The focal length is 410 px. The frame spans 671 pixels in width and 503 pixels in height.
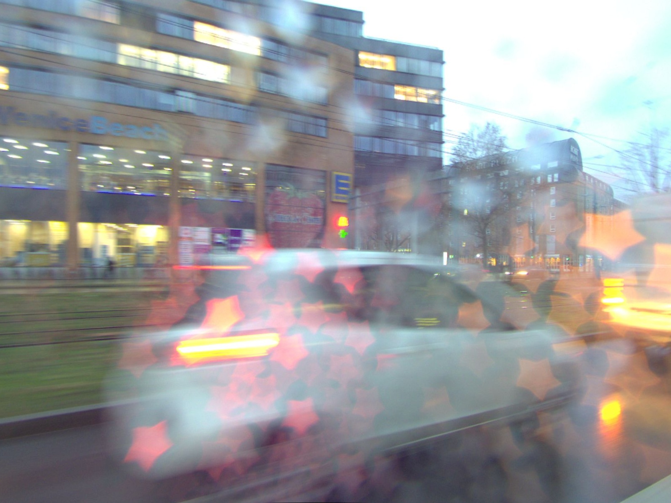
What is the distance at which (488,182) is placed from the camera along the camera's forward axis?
5274cm

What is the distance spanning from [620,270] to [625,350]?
1.17m

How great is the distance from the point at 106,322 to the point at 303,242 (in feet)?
105

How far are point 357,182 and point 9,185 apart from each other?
3265 centimetres

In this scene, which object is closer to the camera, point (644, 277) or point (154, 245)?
point (644, 277)

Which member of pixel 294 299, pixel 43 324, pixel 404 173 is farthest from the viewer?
pixel 404 173

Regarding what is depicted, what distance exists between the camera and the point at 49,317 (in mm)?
9998

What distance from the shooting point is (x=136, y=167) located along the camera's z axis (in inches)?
1462

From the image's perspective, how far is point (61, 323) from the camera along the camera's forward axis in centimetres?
912

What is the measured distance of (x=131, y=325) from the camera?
9.17 m

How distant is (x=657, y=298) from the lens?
244 inches

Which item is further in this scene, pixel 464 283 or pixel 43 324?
pixel 43 324

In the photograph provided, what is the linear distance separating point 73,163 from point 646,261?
36580 mm

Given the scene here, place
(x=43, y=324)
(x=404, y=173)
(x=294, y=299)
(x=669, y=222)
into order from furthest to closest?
(x=404, y=173), (x=43, y=324), (x=669, y=222), (x=294, y=299)

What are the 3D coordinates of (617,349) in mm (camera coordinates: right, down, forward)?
(4344, 1460, 6548)

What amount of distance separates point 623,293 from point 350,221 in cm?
3783

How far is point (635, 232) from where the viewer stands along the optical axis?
237 inches

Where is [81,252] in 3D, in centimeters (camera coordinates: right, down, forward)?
(-2035, 9, 3225)

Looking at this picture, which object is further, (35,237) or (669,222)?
(35,237)

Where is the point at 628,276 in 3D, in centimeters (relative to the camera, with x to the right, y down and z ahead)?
(446, 37, 650)

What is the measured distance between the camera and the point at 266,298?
2.31 m

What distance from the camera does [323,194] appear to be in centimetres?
4260

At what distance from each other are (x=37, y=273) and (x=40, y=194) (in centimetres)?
602
